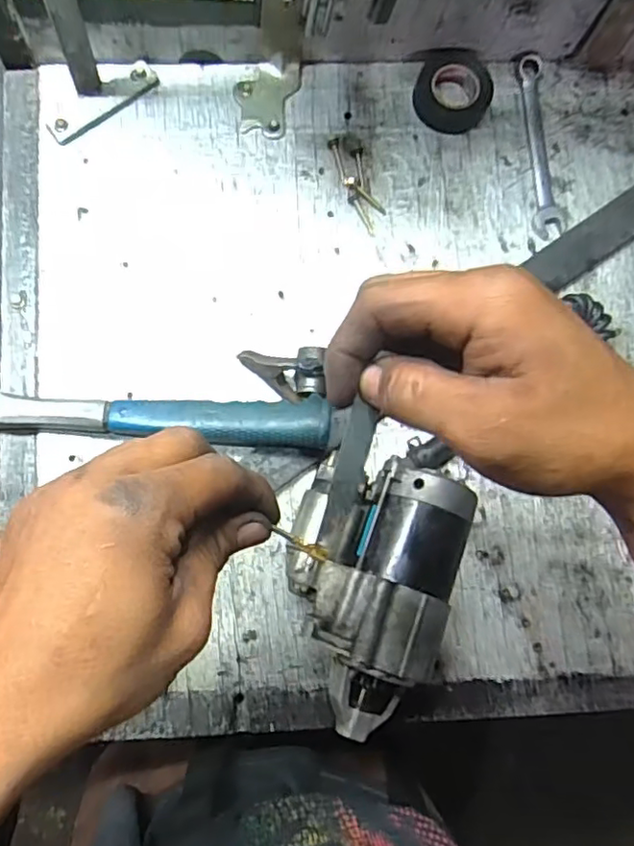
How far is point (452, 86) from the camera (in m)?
0.534
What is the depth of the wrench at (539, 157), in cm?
54.5
